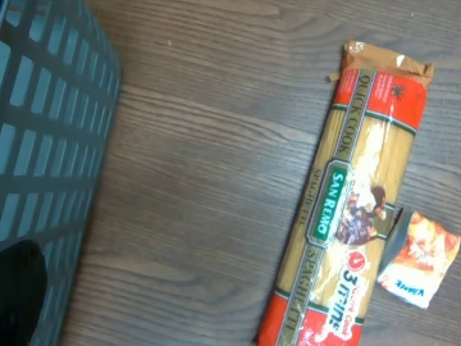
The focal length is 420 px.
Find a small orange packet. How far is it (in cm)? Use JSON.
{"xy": [420, 251], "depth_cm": 37.1}
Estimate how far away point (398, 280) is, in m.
0.37
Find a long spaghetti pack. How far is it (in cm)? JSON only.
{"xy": [343, 221], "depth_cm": 37.1}
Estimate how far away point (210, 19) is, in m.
0.44
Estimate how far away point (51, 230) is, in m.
0.30
